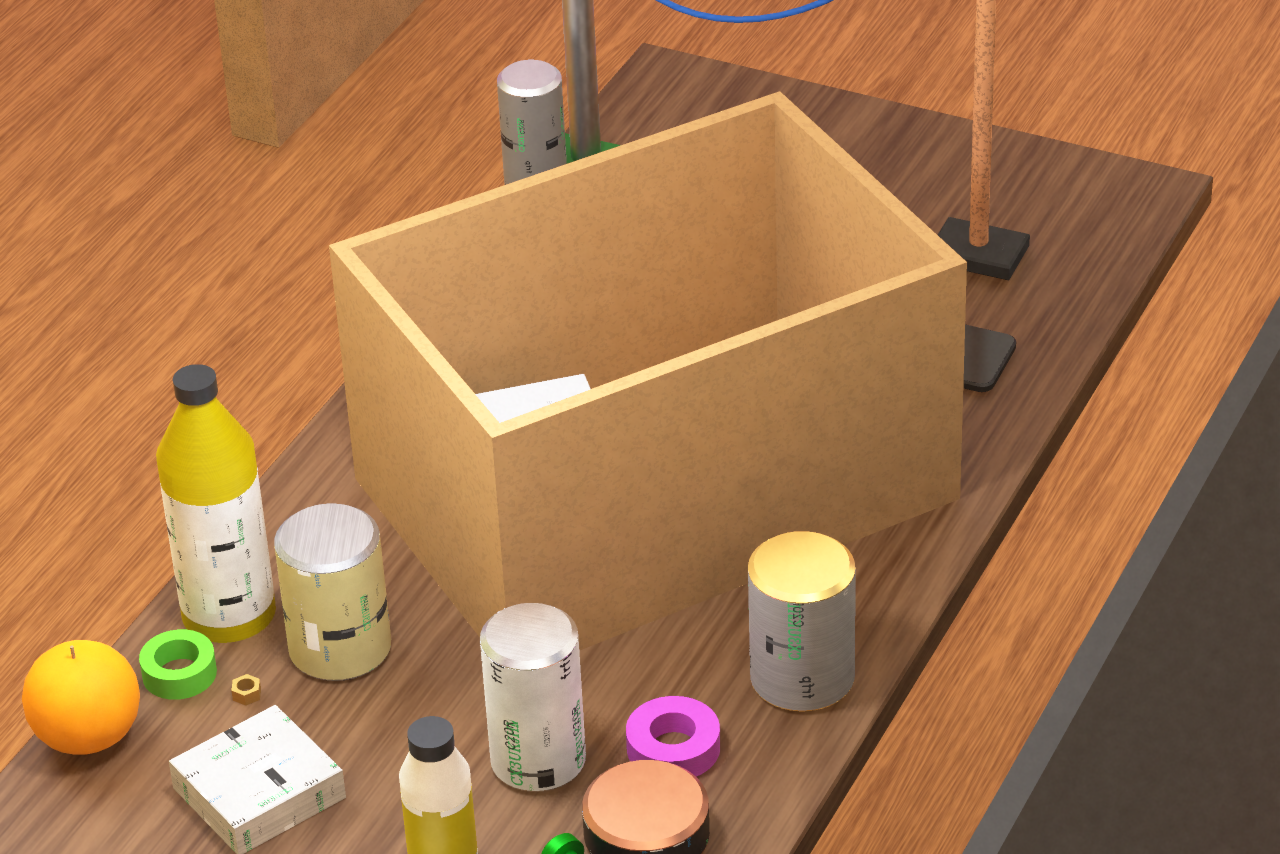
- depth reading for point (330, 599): 242 centimetres
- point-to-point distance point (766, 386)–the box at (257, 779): 45 centimetres
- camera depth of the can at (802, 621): 238 centimetres
